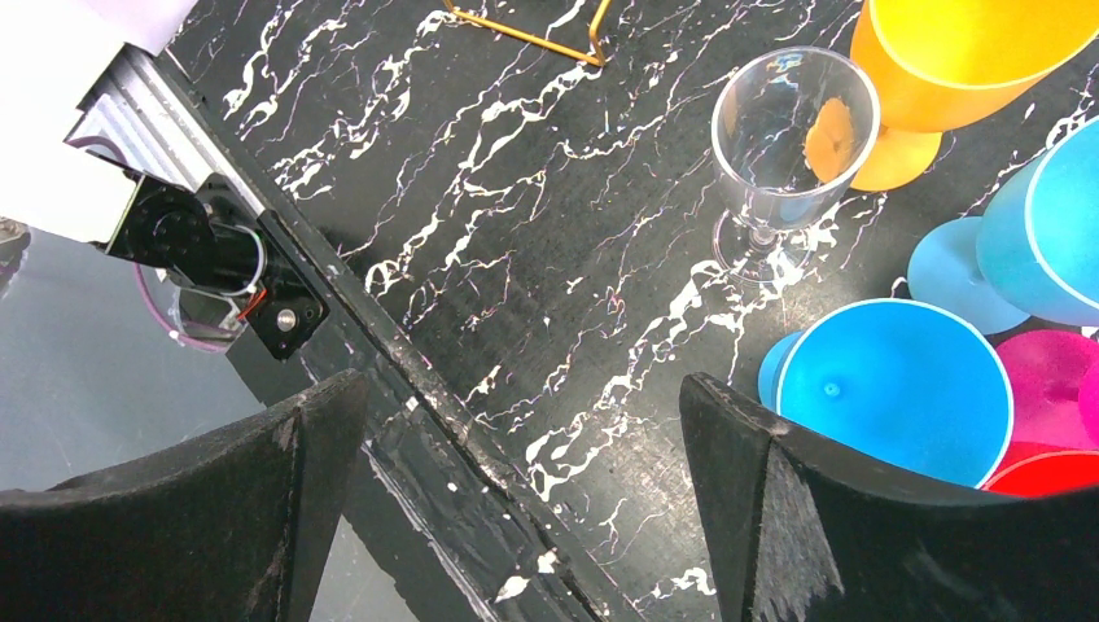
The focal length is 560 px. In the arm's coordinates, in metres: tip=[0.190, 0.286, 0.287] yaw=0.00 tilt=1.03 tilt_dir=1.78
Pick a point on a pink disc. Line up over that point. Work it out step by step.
Pink disc: pixel (1047, 357)
Where the gripper would land: (661, 383)
Gap right in the image ≈ 0.230 m
Gap up in the image ≈ 0.013 m
Image right, in the arm's axes = (cos(yaw), sin(yaw)) = (cos(0.00), sin(0.00)) = (1.000, 0.000)
Image up, in the arm's axes = (-sin(yaw), cos(yaw)) = (0.000, 1.000)
Move = gap right × image right + gap up × image up = 0.230 × (1.000, 0.000) + 0.013 × (0.000, 1.000) = (0.230, 0.013) m
Target = tip + move = (0.190, 0.286) + (0.230, 0.013) = (0.420, 0.299) m
Distance to move = √(0.230² + 0.013²) = 0.230 m
Lined up before moving (within 0.02 m)? 0.230 ≥ 0.02, so no
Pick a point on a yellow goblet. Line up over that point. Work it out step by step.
Yellow goblet: pixel (951, 55)
Where the gripper would land: (661, 383)
Gap right in the image ≈ 0.167 m
Gap up in the image ≈ 0.167 m
Image right, in the arm's axes = (cos(yaw), sin(yaw)) = (cos(0.00), sin(0.00)) = (1.000, 0.000)
Image up, in the arm's axes = (-sin(yaw), cos(yaw)) = (0.000, 1.000)
Move = gap right × image right + gap up × image up = 0.167 × (1.000, 0.000) + 0.167 × (0.000, 1.000) = (0.167, 0.167) m
Target = tip + move = (0.190, 0.286) + (0.167, 0.167) = (0.357, 0.453) m
Distance to move = √(0.167² + 0.167²) = 0.236 m
Lined up before moving (within 0.02 m)? 0.236 ≥ 0.02, so no
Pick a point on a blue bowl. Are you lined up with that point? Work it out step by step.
Blue bowl: pixel (894, 385)
Where the gripper would land: (661, 383)
Gap right in the image ≈ 0.129 m
Gap up in the image ≈ -0.003 m
Image right, in the arm's axes = (cos(yaw), sin(yaw)) = (cos(0.00), sin(0.00)) = (1.000, 0.000)
Image up, in the arm's axes = (-sin(yaw), cos(yaw)) = (0.000, 1.000)
Move = gap right × image right + gap up × image up = 0.129 × (1.000, 0.000) + (-0.003) × (0.000, 1.000) = (0.129, -0.003) m
Target = tip + move = (0.190, 0.286) + (0.129, -0.003) = (0.319, 0.283) m
Distance to move = √(0.129² + (-0.003)²) = 0.129 m
Lined up (within 0.02 m)? 0.129 ≥ 0.02, so no
